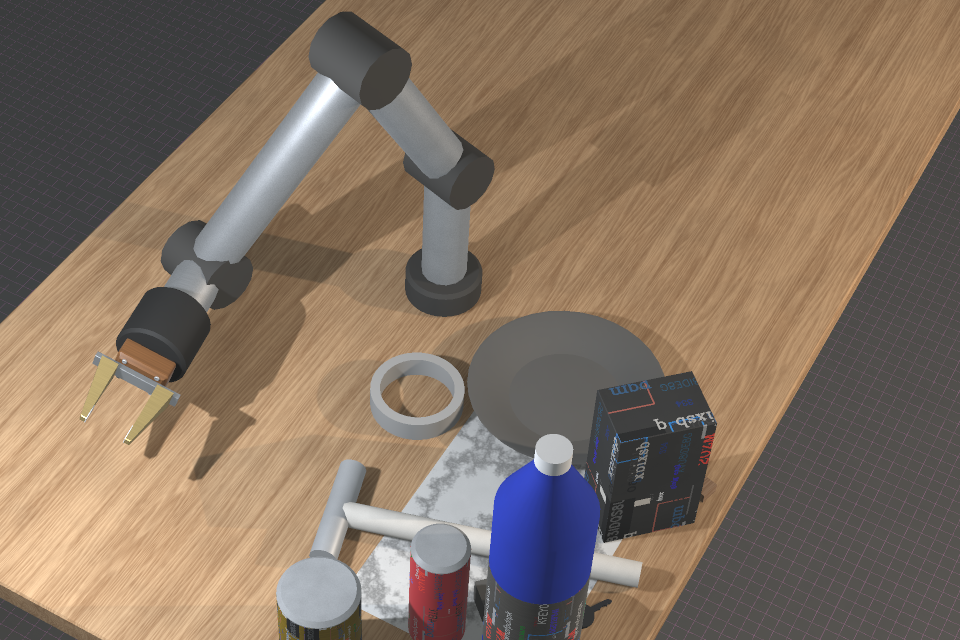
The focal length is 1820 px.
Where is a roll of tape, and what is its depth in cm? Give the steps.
Pixel: (417, 424)
Endpoints: (370, 396), (463, 396)
Span in pixels = 463 - 370 = 93 px
True span ≈ 9.4 cm
Depth = focal length * true span / span in pixels = 1820 * 9.4 / 93 = 184.0 cm
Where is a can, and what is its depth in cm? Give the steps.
Pixel: (438, 583)
Endpoints: (409, 580), (468, 582)
Span in pixels = sqrt((468 - 409)^2 + (582 - 580)^2) = 59 px
True span ≈ 5.2 cm
Depth = focal length * true span / span in pixels = 1820 * 5.2 / 59 = 160.4 cm
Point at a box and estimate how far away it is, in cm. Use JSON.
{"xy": [649, 454], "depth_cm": 167.0}
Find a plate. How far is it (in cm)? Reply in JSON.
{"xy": [552, 376], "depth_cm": 189.3}
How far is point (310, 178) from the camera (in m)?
2.080
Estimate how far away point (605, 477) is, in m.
1.712
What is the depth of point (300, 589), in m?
1.580
